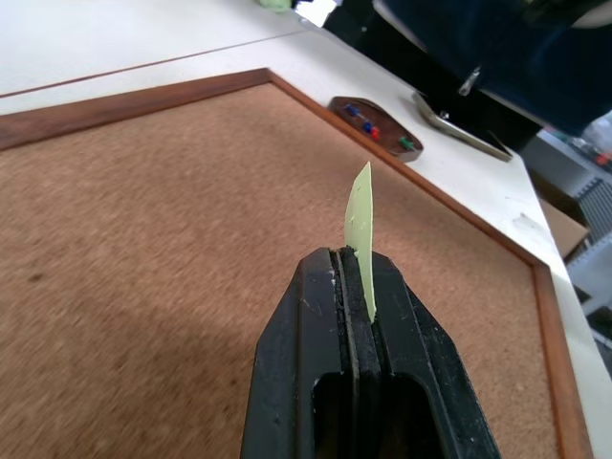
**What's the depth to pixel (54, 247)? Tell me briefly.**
5.0 inches, roughly.

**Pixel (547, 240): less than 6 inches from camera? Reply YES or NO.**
NO

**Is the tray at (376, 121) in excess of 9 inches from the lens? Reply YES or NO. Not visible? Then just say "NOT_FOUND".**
YES

